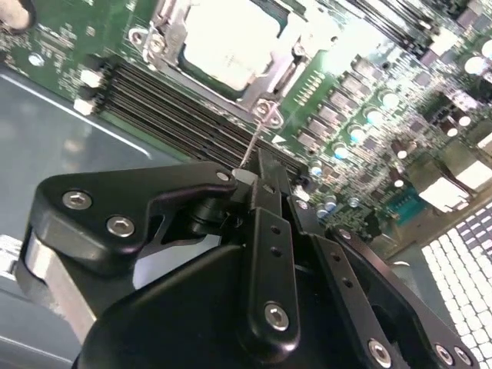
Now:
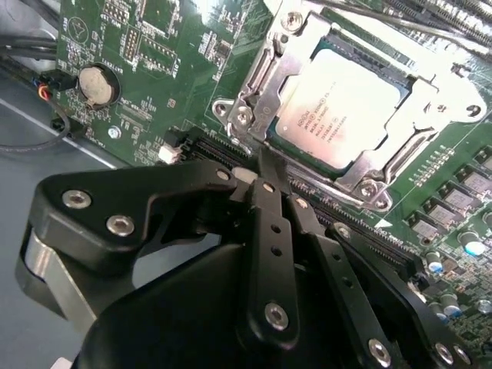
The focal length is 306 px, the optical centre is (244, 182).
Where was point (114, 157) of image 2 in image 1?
[38, 86]
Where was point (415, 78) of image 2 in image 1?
[289, 11]
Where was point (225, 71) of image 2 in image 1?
[138, 1]
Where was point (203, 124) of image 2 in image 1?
[122, 52]
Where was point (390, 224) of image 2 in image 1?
[284, 139]
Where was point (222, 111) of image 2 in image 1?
[138, 40]
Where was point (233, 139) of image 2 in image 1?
[149, 66]
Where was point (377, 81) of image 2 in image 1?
[260, 12]
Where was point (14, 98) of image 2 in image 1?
out of view
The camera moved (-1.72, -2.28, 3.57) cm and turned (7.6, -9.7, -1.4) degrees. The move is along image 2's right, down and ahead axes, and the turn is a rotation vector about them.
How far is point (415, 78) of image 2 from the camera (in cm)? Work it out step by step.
In image 1: (289, 11)
Lens distortion: small
With the camera's turn undone = (289, 11) rotated by (-7.6, 9.7, 1.4) degrees = (343, 57)
Parallax in x = 343 - 415 = -72 px
Pixels from centre = 343 - 244 = 99 px
Depth = (focal length * move right - pixels from centre * move ahead) / parallax = (306 * (-1.72) - 99 * 3.57) / (-72) = (-526.32 - 353.43) / (-72) = -879.75 / (-72) = 12.2 cm
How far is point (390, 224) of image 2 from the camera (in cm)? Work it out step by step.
In image 1: (284, 139)
Lens distortion: small
With the camera's turn undone = (284, 139) rotated by (-7.6, 9.7, 1.4) degrees = (338, 181)
Parallax in x = 338 - 390 = -52 px
Pixels from centre = 338 - 244 = 94 px
Depth = (focal length * move right - pixels from centre * move ahead) / parallax = (306 * (-1.72) - 94 * 3.57) / (-52) = (-526.32 - 335.58) / (-52) = -861.9 / (-52) = 16.6 cm
